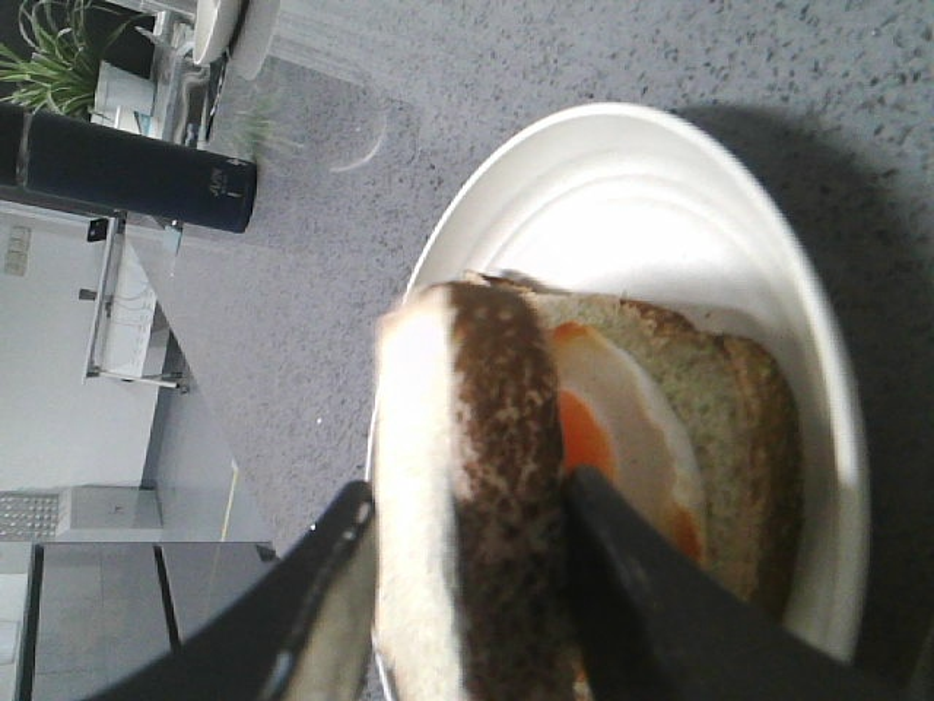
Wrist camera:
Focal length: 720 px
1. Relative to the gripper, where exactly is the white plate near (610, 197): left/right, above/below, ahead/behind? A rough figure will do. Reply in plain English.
Move the gripper 2 inches right, 1 inch up and 5 inches forward.
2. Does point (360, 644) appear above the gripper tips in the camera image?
No.
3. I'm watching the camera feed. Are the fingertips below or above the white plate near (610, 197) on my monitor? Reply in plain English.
In the image, the fingertips are below the white plate near (610, 197).
